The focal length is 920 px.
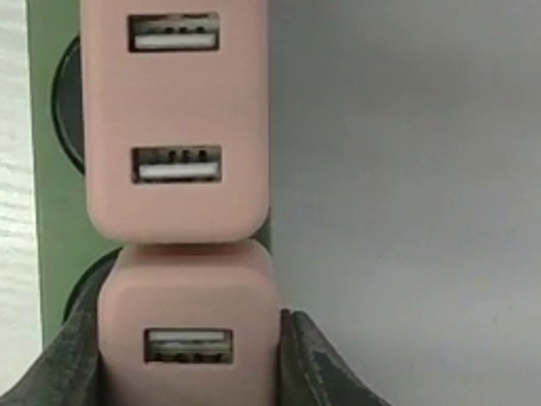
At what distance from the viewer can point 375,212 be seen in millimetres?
208

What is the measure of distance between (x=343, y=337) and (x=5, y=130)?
90 mm

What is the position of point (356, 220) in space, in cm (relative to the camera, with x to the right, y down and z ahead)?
(1.9, 0.4, 20.8)

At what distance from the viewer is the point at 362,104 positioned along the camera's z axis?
0.672ft

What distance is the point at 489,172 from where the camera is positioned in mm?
208

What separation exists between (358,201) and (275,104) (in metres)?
0.029

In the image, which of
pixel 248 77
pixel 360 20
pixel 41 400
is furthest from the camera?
pixel 360 20

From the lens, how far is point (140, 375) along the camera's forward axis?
127mm

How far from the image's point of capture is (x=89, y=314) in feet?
0.444

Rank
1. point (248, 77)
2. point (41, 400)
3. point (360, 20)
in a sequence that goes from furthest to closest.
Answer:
point (360, 20) → point (248, 77) → point (41, 400)

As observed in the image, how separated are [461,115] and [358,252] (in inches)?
1.50

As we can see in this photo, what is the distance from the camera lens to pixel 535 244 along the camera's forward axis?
210mm

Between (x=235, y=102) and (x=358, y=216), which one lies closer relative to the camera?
(x=235, y=102)

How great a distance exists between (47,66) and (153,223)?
6.0cm

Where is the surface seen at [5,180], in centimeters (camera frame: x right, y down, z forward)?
(-6.1, -0.5, 20.5)

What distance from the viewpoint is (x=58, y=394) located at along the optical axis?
102 millimetres

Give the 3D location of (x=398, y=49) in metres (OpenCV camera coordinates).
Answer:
(0.028, -0.033, 0.204)

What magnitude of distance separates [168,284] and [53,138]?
0.059m

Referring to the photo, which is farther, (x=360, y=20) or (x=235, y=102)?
(x=360, y=20)

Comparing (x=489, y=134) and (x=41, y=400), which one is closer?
(x=41, y=400)

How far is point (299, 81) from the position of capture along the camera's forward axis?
0.669 ft

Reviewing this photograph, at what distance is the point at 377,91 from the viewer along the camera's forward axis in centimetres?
20.5

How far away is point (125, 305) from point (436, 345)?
4.18 inches
